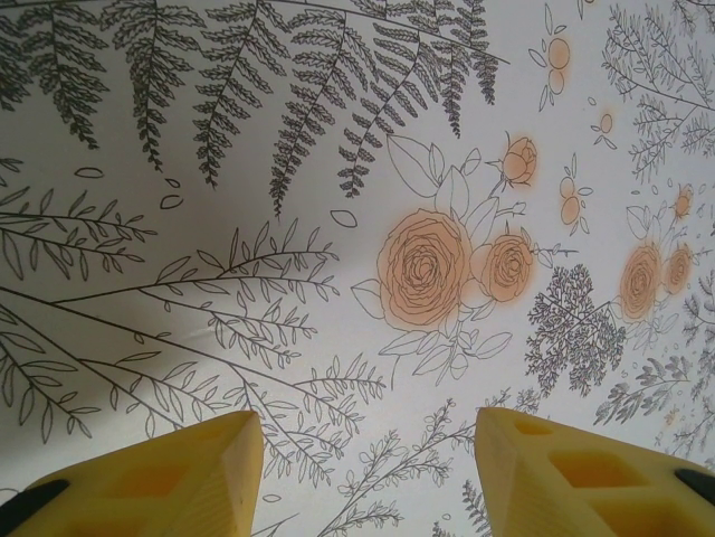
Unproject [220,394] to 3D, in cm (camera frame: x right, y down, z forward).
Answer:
(-3.7, 3.3, 11.3)

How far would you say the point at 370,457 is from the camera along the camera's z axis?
0.144 metres

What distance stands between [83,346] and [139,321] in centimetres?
1.2

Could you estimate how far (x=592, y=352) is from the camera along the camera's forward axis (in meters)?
0.209

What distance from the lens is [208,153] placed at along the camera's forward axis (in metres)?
0.103

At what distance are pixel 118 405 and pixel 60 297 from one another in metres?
0.028

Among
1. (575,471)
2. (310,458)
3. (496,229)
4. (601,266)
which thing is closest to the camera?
(575,471)

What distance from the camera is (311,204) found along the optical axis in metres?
0.119

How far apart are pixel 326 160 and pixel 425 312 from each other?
0.061 meters

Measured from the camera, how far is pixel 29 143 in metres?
0.085

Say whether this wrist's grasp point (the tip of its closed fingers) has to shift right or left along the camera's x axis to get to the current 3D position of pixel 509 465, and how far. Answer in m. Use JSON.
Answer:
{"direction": "right", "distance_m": 0.024}

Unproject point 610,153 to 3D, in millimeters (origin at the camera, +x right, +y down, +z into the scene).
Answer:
(111, -51, 192)

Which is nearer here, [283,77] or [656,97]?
[283,77]

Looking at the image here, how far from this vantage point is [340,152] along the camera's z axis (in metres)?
0.121

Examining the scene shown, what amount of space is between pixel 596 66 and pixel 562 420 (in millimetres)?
156

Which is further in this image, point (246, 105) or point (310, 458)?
point (310, 458)

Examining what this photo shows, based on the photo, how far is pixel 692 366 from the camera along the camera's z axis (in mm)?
277

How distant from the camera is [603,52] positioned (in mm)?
178

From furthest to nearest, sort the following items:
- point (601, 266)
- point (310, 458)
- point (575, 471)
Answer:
point (601, 266), point (310, 458), point (575, 471)

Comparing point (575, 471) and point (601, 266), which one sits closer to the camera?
point (575, 471)

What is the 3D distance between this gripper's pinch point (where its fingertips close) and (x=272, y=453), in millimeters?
45

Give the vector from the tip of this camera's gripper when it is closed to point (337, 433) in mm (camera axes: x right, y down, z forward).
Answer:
(-9, 17, 42)

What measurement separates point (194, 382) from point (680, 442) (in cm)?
32.3

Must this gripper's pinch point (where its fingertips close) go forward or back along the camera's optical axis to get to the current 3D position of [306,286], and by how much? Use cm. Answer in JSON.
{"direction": "forward", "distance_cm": 2.8}

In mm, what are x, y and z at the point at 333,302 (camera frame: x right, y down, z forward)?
(-8, 10, 127)

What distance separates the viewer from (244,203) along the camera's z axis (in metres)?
0.109

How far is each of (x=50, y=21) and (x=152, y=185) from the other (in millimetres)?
35
